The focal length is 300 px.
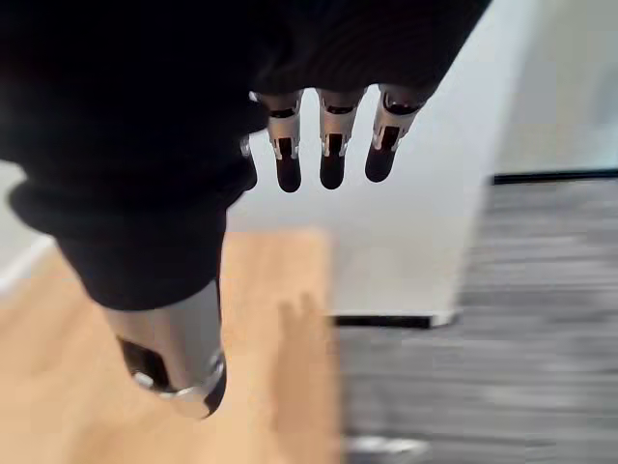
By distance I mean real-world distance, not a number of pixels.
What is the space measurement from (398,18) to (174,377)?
0.101m

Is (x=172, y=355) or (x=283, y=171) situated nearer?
(x=172, y=355)

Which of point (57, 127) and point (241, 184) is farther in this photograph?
point (241, 184)

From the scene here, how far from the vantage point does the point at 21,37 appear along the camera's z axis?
3.7cm

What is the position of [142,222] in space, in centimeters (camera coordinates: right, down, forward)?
(-2.8, -0.4, 5.6)

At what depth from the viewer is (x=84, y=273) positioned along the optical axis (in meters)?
0.061

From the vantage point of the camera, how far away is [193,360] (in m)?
0.084

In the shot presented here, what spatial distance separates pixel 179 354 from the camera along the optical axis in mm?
80

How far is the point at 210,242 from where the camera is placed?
67 millimetres

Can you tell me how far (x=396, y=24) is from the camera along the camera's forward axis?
62 millimetres

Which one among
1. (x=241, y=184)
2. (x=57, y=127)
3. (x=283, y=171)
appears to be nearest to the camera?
(x=57, y=127)

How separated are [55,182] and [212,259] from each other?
0.033 m

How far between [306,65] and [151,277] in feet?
0.185

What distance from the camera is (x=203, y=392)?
93 millimetres

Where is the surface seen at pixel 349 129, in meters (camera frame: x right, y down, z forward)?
(0.027, -0.059, 0.152)

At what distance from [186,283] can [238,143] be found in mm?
33

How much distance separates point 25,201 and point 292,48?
5.4 centimetres

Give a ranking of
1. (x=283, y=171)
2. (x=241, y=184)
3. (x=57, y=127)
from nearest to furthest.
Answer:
(x=57, y=127) < (x=241, y=184) < (x=283, y=171)

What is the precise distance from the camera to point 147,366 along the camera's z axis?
0.267 feet

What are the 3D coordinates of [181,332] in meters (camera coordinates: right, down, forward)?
(-0.028, 0.021, 0.076)

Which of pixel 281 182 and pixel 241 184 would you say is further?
pixel 281 182

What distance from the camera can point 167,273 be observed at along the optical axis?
64mm

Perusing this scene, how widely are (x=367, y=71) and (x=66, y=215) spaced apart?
0.069 metres
